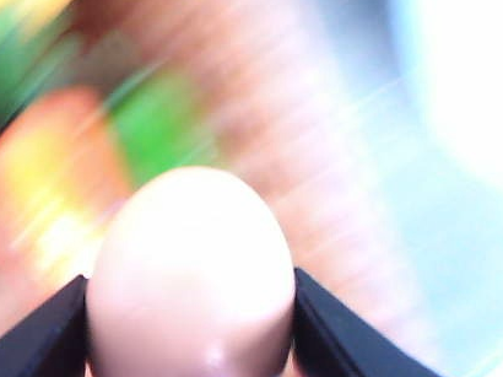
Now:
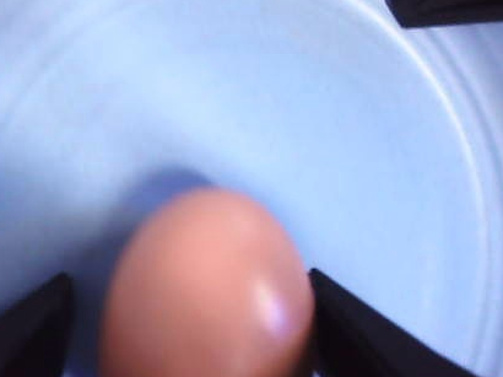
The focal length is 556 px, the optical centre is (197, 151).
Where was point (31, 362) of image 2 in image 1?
on the gripper
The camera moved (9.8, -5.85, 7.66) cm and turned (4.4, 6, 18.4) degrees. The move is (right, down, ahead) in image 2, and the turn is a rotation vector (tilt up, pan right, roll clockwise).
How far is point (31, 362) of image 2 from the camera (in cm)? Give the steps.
Match in image 1: it moves with the camera, so can't triangulate
Depth by eye: about 9.8 cm
